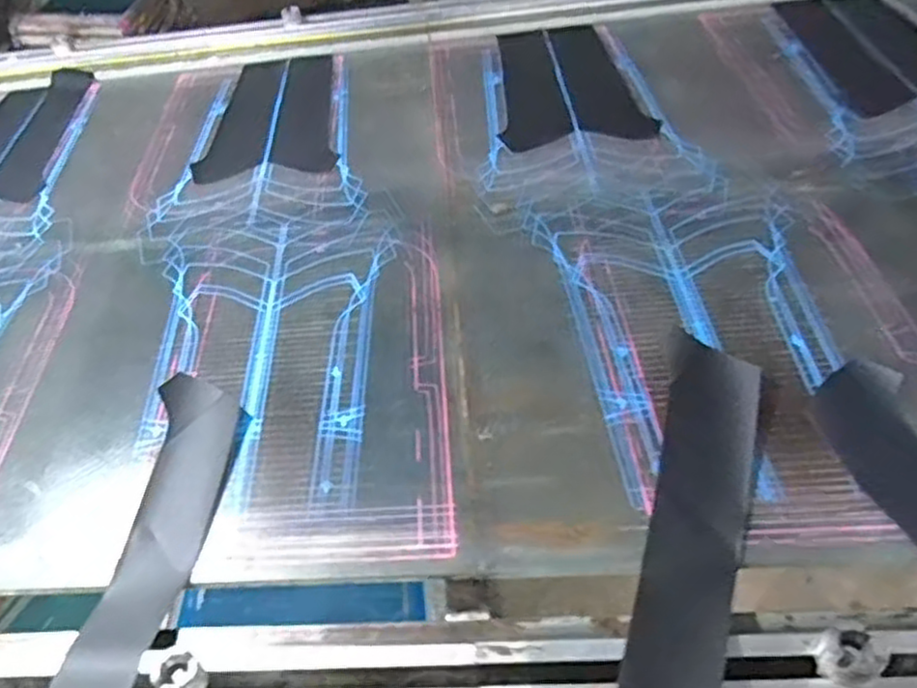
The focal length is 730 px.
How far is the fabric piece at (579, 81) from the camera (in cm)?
119.8
